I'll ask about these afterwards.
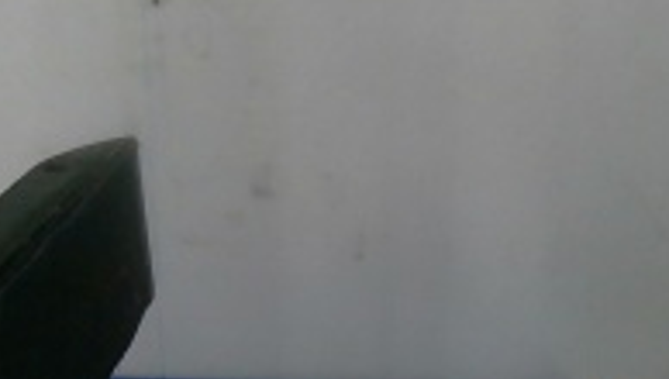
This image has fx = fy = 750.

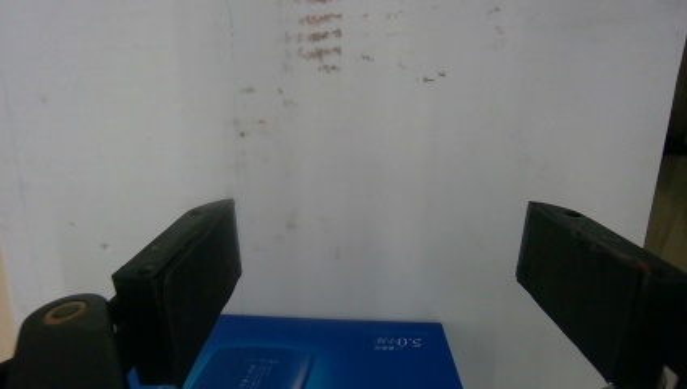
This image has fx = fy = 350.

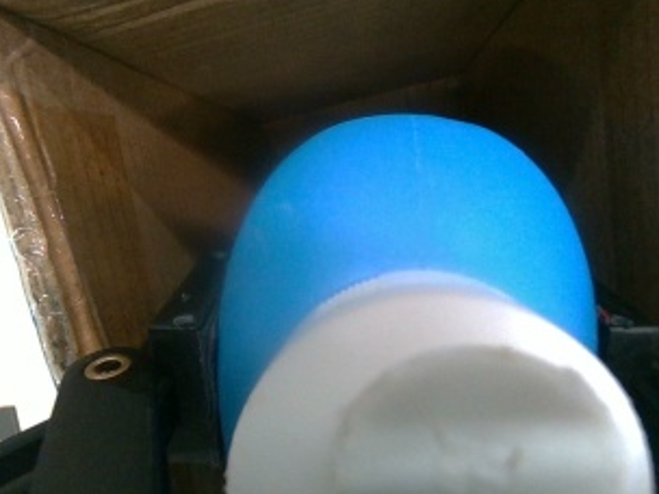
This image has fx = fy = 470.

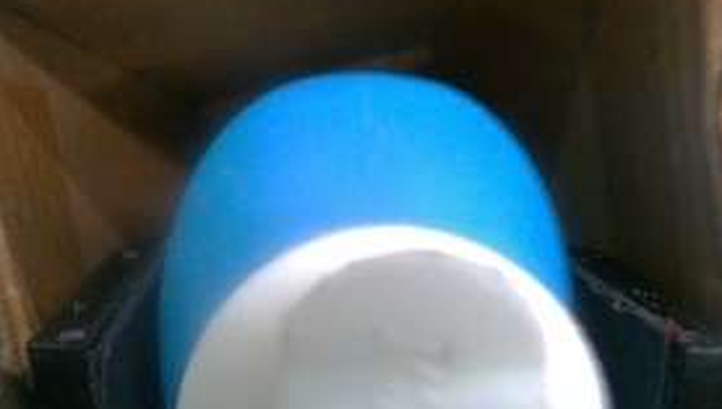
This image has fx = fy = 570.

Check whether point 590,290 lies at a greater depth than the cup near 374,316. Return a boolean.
true
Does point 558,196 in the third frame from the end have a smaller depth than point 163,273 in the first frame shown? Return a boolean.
true
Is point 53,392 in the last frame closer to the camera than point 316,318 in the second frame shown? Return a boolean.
true
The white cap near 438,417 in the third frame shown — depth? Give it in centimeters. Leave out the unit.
5.3
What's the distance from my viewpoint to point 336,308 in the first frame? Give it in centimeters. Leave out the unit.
28.3
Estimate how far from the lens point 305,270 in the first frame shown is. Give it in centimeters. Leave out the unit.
28.1
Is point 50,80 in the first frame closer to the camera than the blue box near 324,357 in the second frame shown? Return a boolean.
false
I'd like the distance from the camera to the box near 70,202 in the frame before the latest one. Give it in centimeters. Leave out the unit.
7.5
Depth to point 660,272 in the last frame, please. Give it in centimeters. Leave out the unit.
7.9
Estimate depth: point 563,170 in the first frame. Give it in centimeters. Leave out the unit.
25.8
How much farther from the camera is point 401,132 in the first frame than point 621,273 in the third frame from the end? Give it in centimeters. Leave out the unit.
19.8
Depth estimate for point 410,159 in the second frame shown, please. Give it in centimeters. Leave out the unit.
25.2
